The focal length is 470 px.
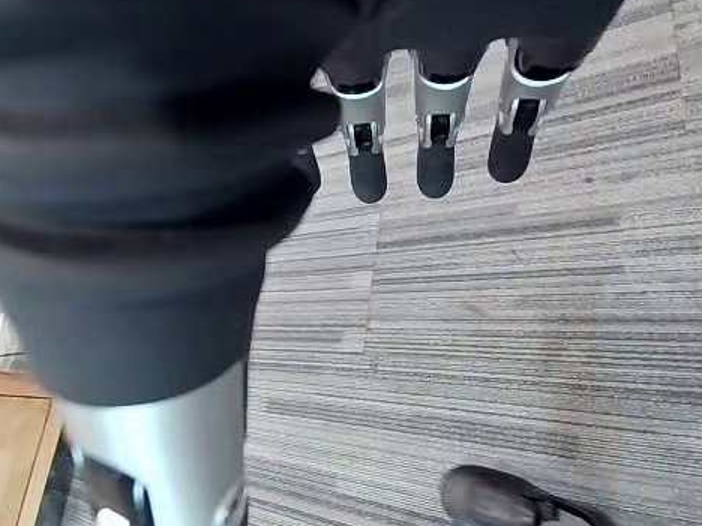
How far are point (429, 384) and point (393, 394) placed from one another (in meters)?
0.055

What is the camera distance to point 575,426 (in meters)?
0.518

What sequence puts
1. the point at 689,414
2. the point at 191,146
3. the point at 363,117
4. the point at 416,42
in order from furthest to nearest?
the point at 689,414
the point at 363,117
the point at 416,42
the point at 191,146

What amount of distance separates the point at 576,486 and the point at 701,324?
0.703ft

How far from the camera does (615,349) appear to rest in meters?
0.521

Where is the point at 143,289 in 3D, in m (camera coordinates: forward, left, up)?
(0.052, 0.023, -0.003)

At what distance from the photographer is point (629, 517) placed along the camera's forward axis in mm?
472

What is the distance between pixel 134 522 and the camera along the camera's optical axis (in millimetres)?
61

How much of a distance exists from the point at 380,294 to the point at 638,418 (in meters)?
0.352

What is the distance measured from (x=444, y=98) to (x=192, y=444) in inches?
5.26

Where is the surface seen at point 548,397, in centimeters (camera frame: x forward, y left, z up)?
(54.0, -22.6, -15.5)

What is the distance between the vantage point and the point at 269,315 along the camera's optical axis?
0.805m

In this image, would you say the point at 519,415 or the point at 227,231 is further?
the point at 519,415

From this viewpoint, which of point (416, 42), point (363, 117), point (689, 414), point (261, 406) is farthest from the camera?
point (261, 406)

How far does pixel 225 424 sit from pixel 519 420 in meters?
0.554

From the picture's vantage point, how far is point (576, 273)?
56.3cm

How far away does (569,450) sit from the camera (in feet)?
1.688

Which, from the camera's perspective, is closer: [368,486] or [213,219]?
[213,219]

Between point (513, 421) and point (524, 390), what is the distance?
0.127ft

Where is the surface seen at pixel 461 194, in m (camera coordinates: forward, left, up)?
(0.675, -0.158, 0.099)

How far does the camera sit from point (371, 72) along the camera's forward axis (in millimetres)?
130

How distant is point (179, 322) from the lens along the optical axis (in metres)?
0.055

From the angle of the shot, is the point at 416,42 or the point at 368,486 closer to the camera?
the point at 416,42
